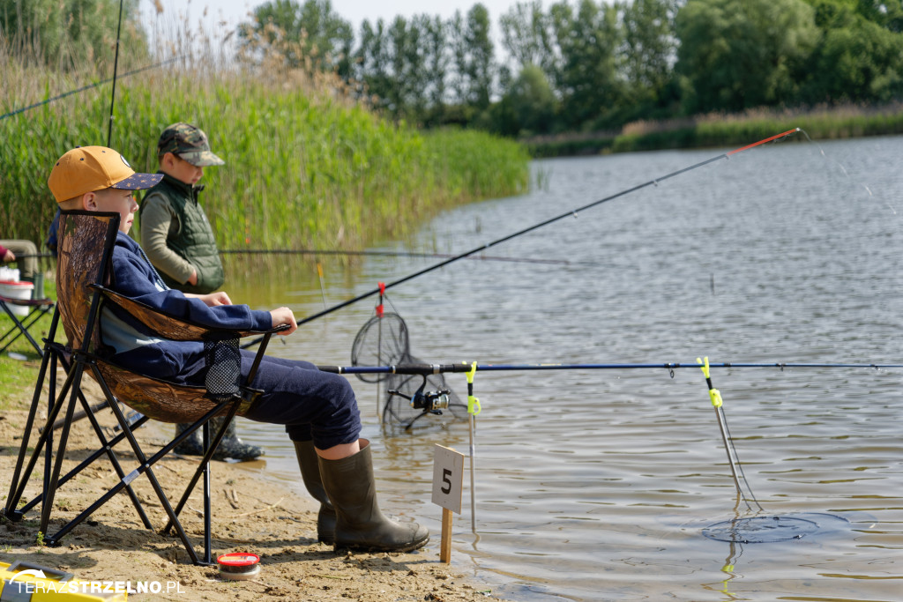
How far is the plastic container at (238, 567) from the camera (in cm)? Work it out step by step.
Edge pixels: (218, 567), (259, 565)
Actual size: about 13.0 cm
Apparent size = sqrt((259 - 218)^2 + (567 - 565)^2) = 41 px
Focal length: about 930 px
Distance = focal length * actual size / apparent size = 930 * 13.0 / 41 = 294.9 cm
